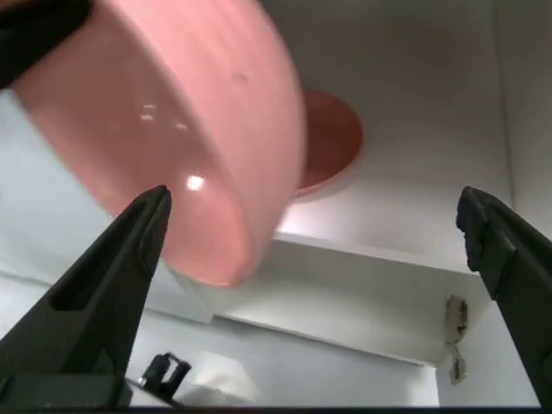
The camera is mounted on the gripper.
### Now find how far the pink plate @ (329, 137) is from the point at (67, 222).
0.284m

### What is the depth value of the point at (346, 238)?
0.332m

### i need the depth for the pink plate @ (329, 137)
0.381m

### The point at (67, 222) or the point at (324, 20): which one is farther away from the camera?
the point at (324, 20)

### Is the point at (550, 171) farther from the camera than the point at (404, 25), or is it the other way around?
the point at (404, 25)

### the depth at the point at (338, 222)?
0.342m

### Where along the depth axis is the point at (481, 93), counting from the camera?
0.403m

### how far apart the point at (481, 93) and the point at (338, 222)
0.226m

